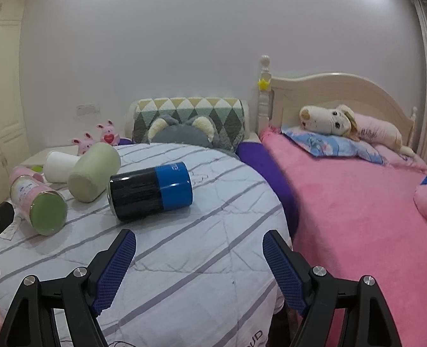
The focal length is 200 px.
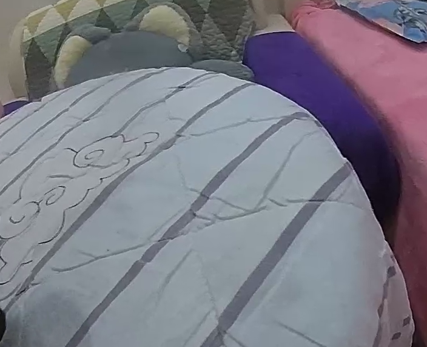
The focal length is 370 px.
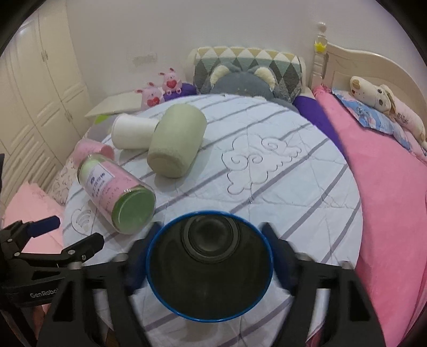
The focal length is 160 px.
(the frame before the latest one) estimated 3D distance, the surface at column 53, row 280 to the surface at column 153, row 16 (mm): 825
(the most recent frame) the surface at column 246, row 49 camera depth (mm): 758
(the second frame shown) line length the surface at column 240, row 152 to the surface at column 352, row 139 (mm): 358
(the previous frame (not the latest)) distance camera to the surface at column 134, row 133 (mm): 304
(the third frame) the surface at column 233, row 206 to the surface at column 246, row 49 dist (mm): 1034
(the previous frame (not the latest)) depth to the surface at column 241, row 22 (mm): 958
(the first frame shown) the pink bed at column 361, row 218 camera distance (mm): 475
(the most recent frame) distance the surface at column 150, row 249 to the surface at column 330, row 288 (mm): 106
